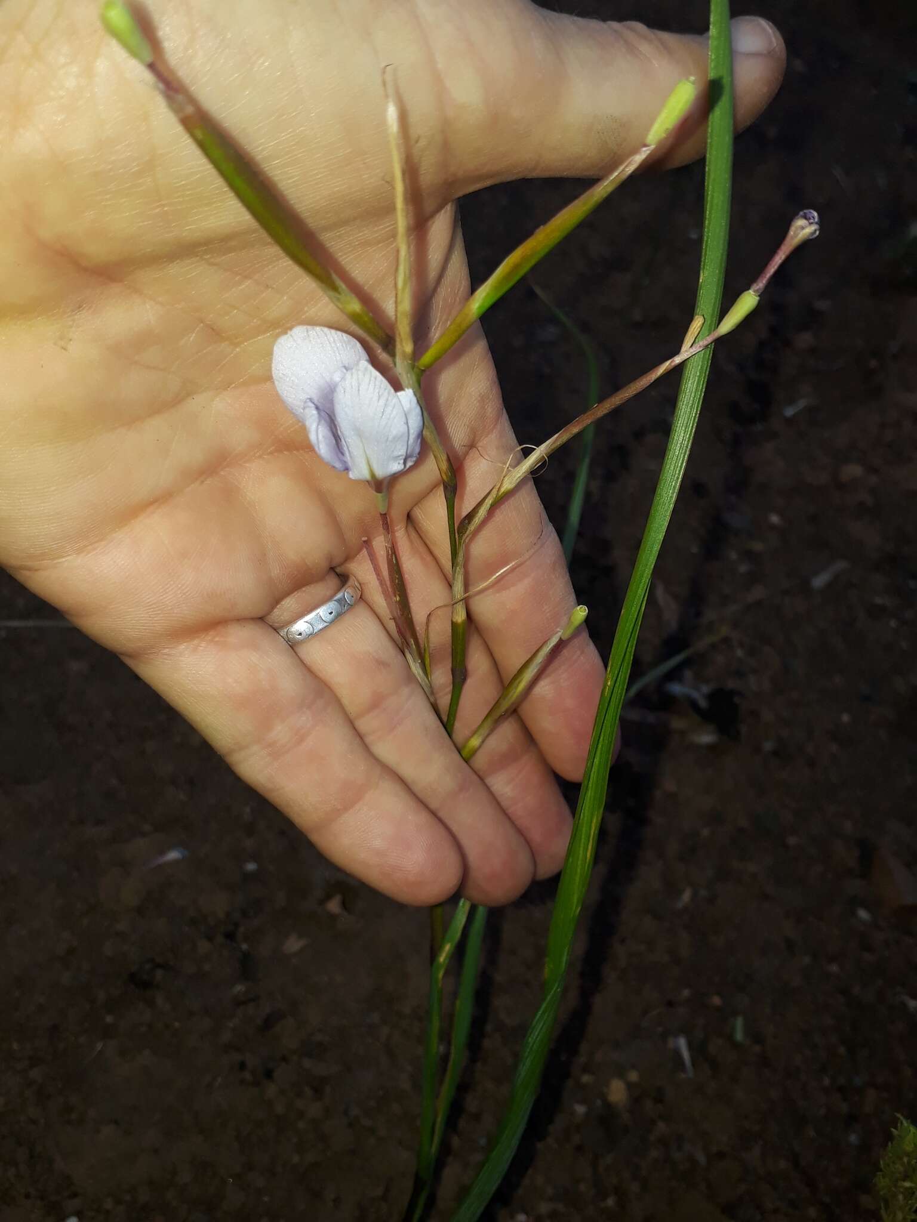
Operator: Could you estimate how far the spot at pixel (x=839, y=466) is from the camera? Answer in cm. Tell me briefly.
Robot: The depth is 55.2 centimeters.
Operator: In this picture, how far from the camera is the silver ring? Answer in cm. Tell me briefly.
Robot: Estimated at 38.8 centimeters.
Operator: how far away is the pale lavender flower from the camera in this shot
Answer in cm. Tell me briefly.
Robot: It's 30.3 centimeters away.
Operator: So how far is the silver ring near (x=323, y=614) from the pale lavender flower near (x=346, y=403)? Answer in cm. Tell me briefly.
Robot: Estimated: 9.5 centimeters.
Operator: camera to the spot at pixel (x=543, y=706) distance pls
Answer in cm. Tell me briefly.
Robot: Around 40.9 centimeters.
Operator: Of the spot at pixel (x=278, y=741) and the spot at pixel (x=257, y=875), which has the smaller depth? Tell me briefly.
Robot: the spot at pixel (x=278, y=741)
Operator: Can you measure the spot at pixel (x=257, y=875) to the spot at pixel (x=543, y=706)? Answer in cm. Tell me briefly.
Robot: Roughly 10.8 centimeters.
